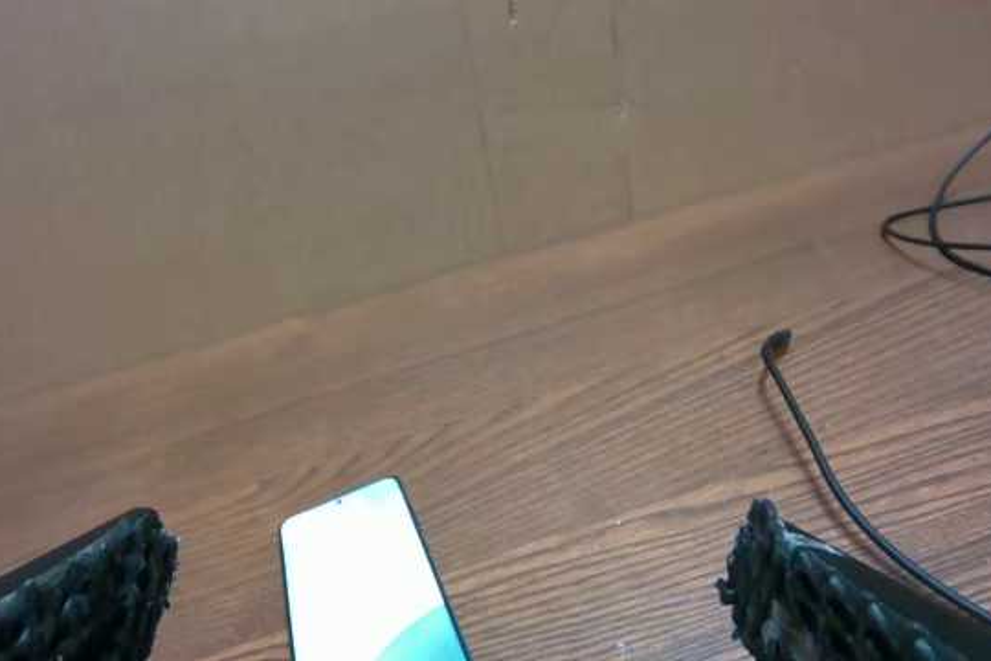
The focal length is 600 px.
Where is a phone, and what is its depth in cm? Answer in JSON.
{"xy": [371, 614], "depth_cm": 27.6}
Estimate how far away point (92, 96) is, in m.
0.502
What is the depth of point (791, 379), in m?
0.371
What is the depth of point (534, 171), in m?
0.609
